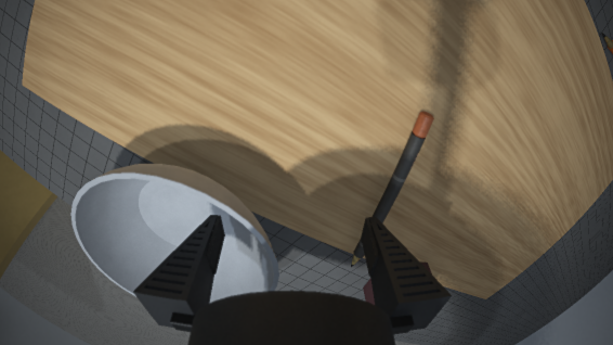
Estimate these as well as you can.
Robot self-check: advance 4 cm in gripper direction; still short of the spot at pixel <341, 151>? (Y/N)
N.
Between the pen at pixel <400, 173> and the bowl at pixel <161, 220>, which sits closer to the tool tip?
The nearer one: the pen.
What is the current distance between the fingertips and the spot at pixel <185, 150>?
roughly 7.7 cm
Find: distance between gripper tips and the spot at pixel <117, 124>.
The spot at pixel <117, 124> is 12.2 cm away.
How far is the spot at pixel <341, 151> laterally from where the fingertips are?
2.7 cm right, roughly.
